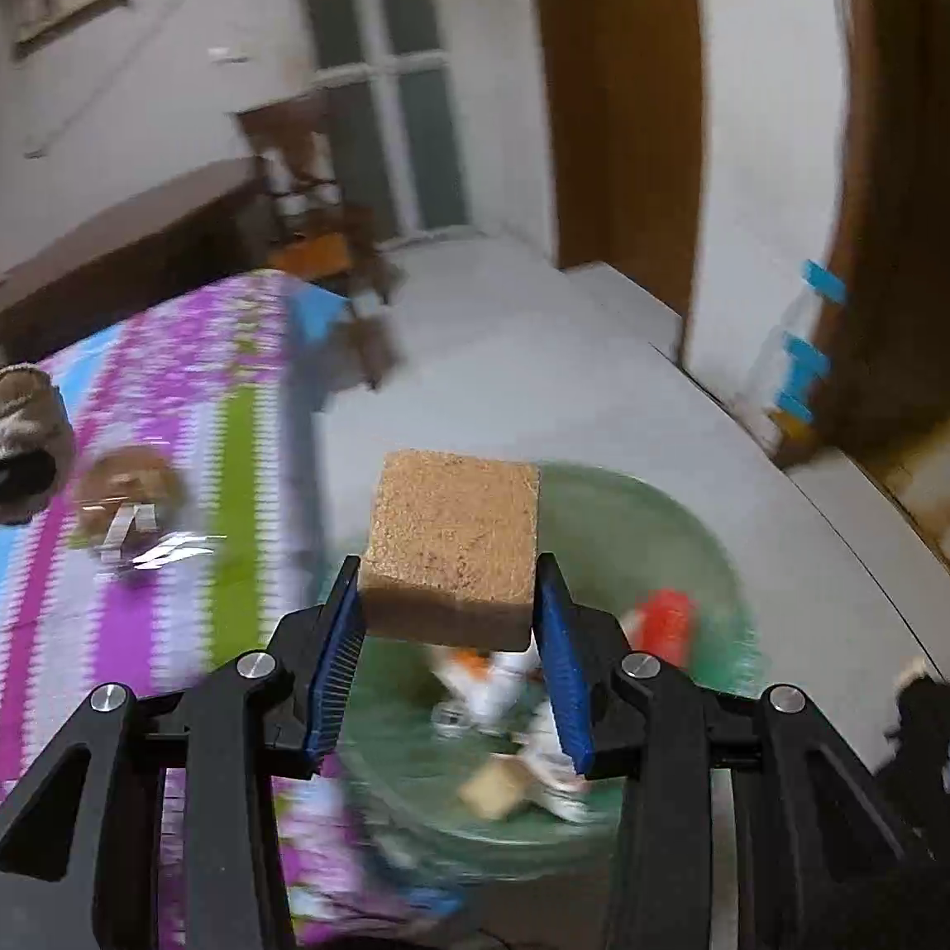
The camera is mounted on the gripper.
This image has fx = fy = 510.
Does the rectangular sponge block at pixel (447, 570) measure wider than 8cm across? (Y/N) N
What's the distance from my viewpoint to the rectangular sponge block at pixel (447, 570) (cm)? 10.8cm
